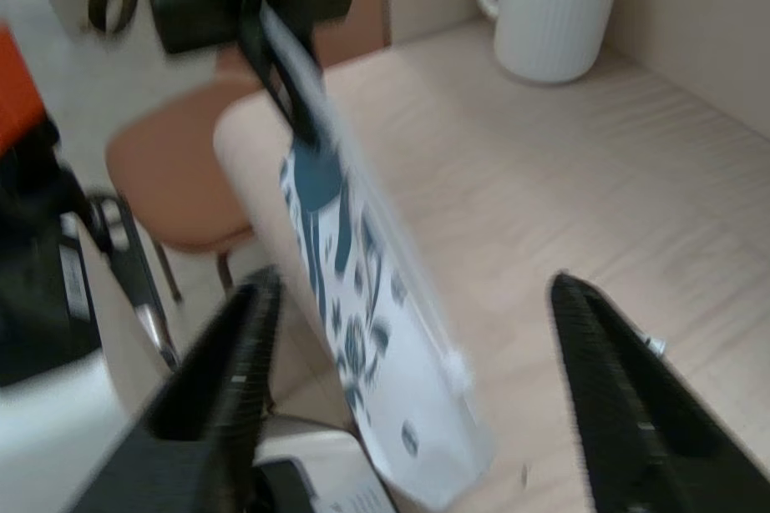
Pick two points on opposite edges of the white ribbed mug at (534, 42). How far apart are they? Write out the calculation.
Physical size ≈ 9.0 cm
Edge pixels: (493, 42), (602, 42)
Size in the image = 602 − 493 = 109 px
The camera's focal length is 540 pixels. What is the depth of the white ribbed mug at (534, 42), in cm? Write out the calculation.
Distance from the camera = focal length × physical size / size in the image = 540 × 9.0 / 109 = 44.6 cm
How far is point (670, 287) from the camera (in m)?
0.334
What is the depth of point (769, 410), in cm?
28.1
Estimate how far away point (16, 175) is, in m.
0.515
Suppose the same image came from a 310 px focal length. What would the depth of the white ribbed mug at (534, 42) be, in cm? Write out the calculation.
Distance from the camera = focal length × physical size / size in the image = 310 × 9.0 / 109 = 25.6 cm
